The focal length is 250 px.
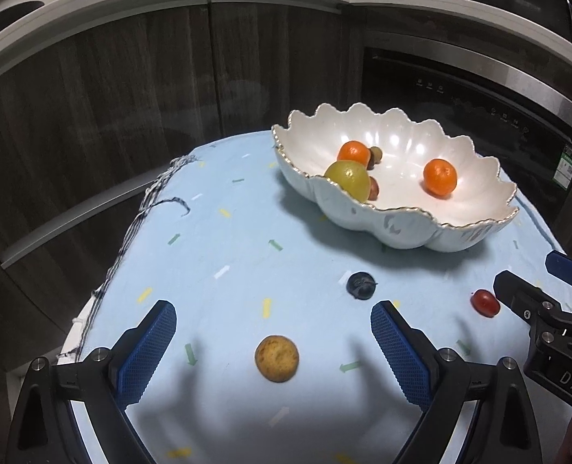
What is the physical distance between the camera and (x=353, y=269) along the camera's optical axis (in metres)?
0.20

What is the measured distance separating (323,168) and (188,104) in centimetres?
29.7

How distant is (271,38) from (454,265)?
1.705ft

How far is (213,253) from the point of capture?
20.6 cm

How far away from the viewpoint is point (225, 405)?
11.6 centimetres

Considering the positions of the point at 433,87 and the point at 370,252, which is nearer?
the point at 370,252

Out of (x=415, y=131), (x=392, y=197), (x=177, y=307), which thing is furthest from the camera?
(x=415, y=131)

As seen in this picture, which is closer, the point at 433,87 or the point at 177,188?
the point at 177,188

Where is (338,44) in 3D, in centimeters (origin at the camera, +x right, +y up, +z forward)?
(14.4, 49.2, 50.9)

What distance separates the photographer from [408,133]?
327mm

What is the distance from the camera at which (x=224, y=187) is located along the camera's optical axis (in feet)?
0.93

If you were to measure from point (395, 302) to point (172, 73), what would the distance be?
0.47m

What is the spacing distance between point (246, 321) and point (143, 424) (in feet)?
0.34

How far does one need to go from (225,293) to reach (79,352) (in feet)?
0.43

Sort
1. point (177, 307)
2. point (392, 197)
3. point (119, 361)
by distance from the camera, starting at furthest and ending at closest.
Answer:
point (392, 197) → point (177, 307) → point (119, 361)

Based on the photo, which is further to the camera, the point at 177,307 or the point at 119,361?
the point at 177,307

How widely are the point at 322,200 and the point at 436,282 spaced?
121 mm

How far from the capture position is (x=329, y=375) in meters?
0.13

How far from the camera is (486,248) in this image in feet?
0.68

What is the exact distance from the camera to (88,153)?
12.61 inches

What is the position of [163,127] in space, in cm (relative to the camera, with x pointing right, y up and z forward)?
(-22.6, 19.6, 39.6)

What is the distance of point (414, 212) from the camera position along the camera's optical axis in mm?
140

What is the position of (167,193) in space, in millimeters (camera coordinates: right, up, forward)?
(-138, 45, 267)
